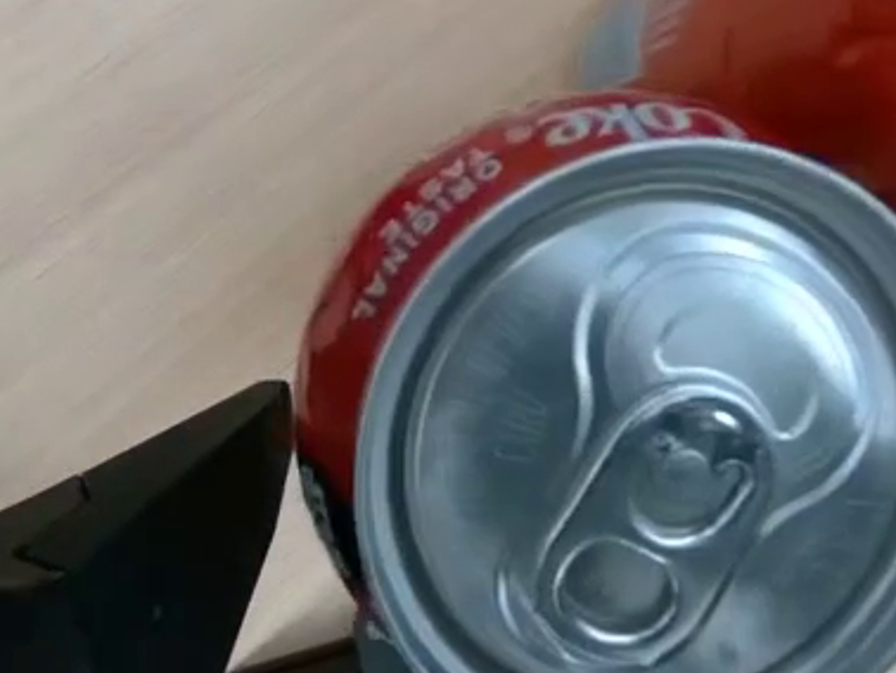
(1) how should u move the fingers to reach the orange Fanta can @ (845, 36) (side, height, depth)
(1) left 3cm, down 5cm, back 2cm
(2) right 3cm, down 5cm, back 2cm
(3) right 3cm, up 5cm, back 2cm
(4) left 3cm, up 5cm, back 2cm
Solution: 3
